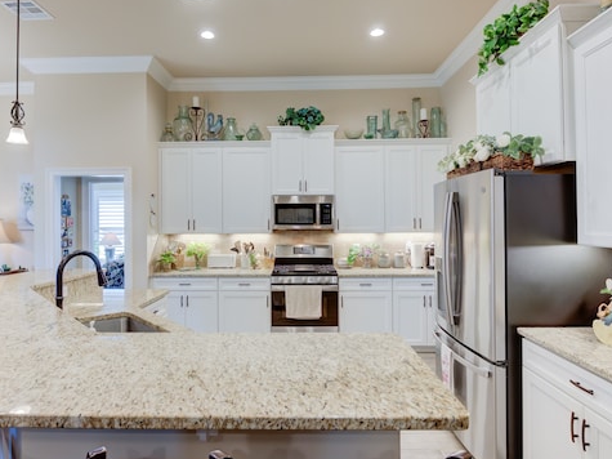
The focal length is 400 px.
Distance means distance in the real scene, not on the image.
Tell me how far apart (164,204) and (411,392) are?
164 inches

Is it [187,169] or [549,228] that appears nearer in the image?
[549,228]

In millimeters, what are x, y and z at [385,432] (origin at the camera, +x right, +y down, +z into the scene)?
(211, 542, 1090)

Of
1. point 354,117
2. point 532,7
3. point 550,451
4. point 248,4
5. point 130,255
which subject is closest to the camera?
point 550,451

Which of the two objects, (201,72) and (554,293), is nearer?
(554,293)

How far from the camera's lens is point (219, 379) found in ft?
3.64

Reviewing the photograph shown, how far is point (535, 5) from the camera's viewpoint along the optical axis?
8.09 feet

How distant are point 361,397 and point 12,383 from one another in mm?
925

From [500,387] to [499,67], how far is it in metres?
2.06

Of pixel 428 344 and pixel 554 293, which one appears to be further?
pixel 428 344

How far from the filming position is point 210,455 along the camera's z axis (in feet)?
2.49

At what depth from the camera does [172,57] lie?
4186mm

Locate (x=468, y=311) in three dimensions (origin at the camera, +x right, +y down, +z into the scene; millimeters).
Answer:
(1007, 508, 2548)

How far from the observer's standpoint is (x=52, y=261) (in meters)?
4.26

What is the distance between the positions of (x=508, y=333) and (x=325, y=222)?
2.63m

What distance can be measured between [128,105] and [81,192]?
1372mm

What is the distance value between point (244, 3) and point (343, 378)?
10.1 ft

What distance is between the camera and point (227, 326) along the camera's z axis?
14.3 ft

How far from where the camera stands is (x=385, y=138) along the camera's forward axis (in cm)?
474

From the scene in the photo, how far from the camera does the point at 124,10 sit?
10.6ft

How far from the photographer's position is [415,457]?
8.92ft

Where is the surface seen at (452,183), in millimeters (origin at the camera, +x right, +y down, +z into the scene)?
(1002, -316, 2773)

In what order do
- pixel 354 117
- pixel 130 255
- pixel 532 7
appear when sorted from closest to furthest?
1. pixel 532 7
2. pixel 130 255
3. pixel 354 117
